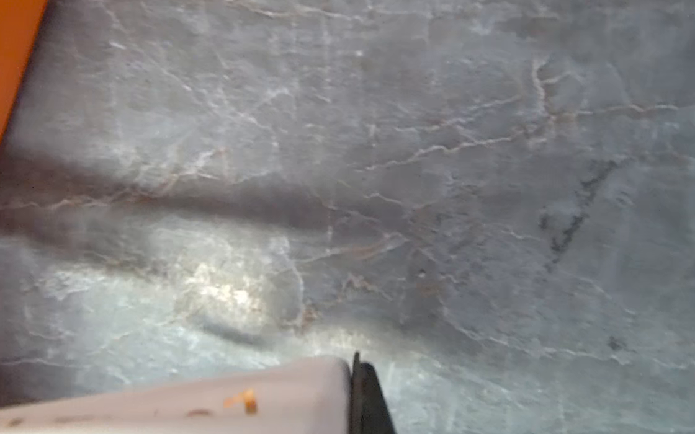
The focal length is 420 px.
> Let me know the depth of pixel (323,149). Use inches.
~4.7 in
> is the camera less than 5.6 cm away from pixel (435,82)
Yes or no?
no
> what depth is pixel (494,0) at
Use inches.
~4.2 in
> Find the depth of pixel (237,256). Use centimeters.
~12.7 cm
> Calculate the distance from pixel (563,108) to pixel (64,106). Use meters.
~0.141 m
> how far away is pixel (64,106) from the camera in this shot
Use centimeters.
~11.6 cm
